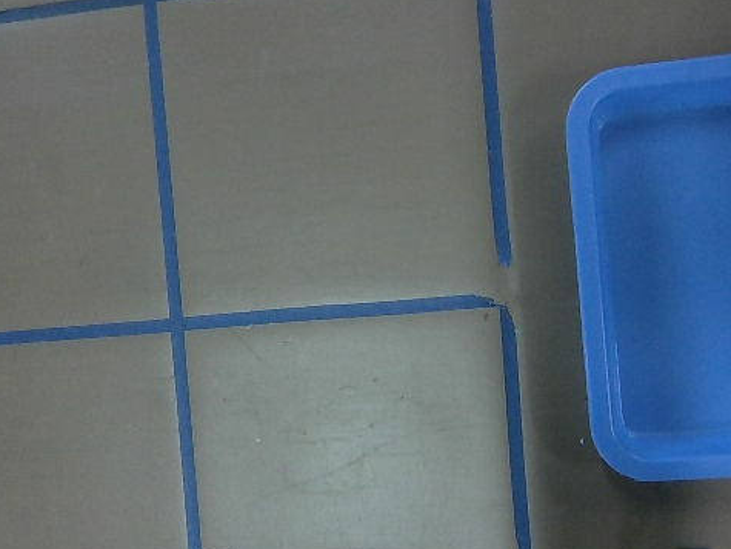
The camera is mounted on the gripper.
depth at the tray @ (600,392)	44.8 cm.
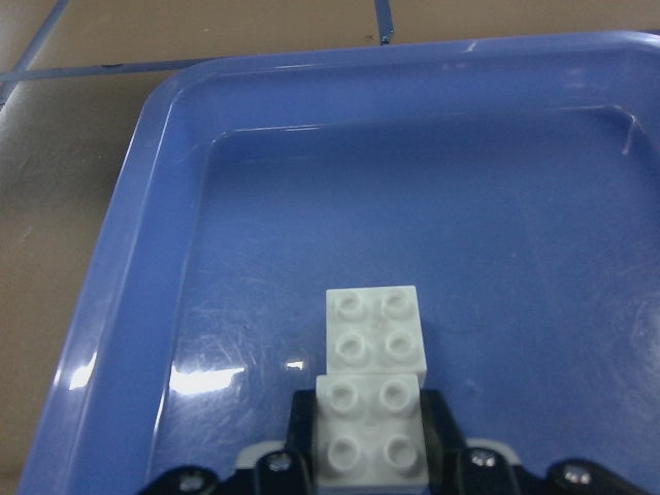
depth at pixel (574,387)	16.5 cm.
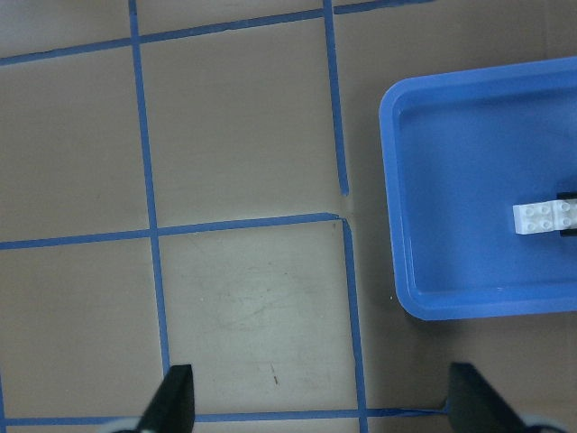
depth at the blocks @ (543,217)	45.0 cm.
